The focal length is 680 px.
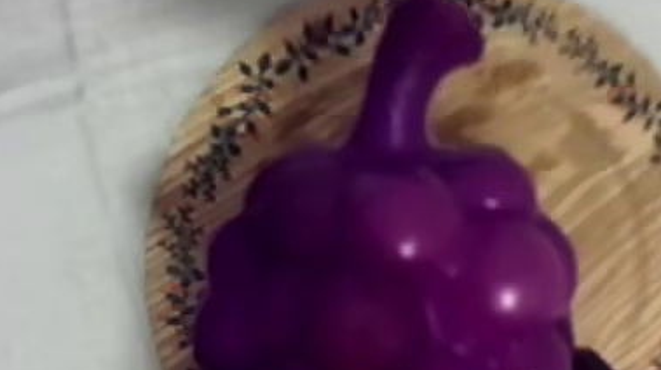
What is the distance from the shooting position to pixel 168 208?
320 millimetres

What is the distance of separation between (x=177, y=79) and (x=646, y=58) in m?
0.243

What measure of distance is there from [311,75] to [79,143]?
0.122 metres

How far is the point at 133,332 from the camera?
0.327 meters

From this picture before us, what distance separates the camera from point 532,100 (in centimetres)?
33.0

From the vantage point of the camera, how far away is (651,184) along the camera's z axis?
0.329m

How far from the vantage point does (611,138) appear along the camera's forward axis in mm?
329

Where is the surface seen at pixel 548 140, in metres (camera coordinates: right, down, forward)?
(0.110, -0.023, 0.331)

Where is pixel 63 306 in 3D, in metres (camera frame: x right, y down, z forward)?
(-0.139, 0.060, 0.326)

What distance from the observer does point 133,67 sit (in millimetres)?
326

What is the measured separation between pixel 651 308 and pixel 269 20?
248 millimetres

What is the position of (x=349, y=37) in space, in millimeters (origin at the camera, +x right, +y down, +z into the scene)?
(8, -71, 324)

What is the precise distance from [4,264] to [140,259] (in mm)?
78

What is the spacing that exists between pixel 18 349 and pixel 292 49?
0.210 meters

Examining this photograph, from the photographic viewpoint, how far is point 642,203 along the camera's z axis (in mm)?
329

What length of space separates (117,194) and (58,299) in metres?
0.063

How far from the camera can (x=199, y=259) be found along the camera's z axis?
1.059 feet

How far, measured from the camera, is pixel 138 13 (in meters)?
0.326
